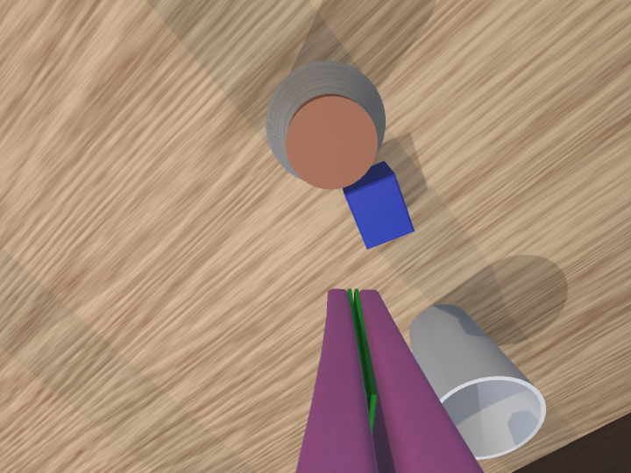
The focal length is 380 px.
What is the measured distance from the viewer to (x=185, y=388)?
343 mm

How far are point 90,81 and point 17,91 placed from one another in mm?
48

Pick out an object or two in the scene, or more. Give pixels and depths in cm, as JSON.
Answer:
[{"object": "block", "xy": [379, 206], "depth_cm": 23.5}, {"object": "bottle", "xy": [326, 123], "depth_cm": 11.9}, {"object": "cup", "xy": [471, 361], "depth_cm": 23.9}]

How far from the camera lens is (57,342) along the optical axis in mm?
318

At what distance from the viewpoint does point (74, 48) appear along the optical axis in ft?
0.746

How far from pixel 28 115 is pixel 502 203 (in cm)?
32.9

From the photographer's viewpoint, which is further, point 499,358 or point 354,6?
point 499,358

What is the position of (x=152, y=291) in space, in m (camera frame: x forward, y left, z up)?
(0.299, 0.130, -0.044)

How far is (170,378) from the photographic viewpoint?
338 mm

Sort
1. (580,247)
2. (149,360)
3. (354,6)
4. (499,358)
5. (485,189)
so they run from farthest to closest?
(149,360) > (580,247) > (485,189) > (499,358) > (354,6)

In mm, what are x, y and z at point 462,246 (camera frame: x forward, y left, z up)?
(289, -113, -8)

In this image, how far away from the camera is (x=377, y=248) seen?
288 millimetres

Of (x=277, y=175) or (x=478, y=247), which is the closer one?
(x=277, y=175)

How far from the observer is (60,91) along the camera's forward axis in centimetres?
23.7

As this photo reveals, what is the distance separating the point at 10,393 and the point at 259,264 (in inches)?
10.57

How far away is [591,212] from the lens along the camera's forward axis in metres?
0.279

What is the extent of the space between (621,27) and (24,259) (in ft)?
1.435

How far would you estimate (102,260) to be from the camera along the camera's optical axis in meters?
0.287
